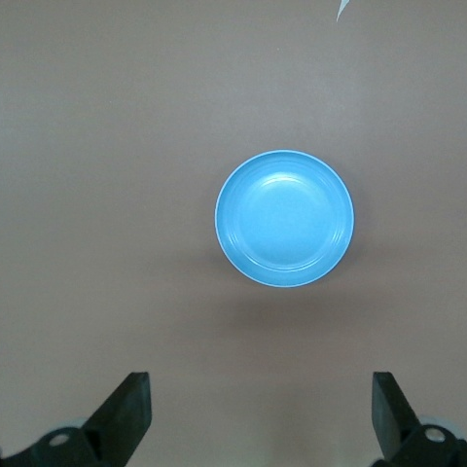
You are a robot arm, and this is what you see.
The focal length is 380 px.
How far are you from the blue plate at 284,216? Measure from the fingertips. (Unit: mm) 398 mm
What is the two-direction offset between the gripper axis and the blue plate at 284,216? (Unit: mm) right by 7 mm, then up by 59 mm
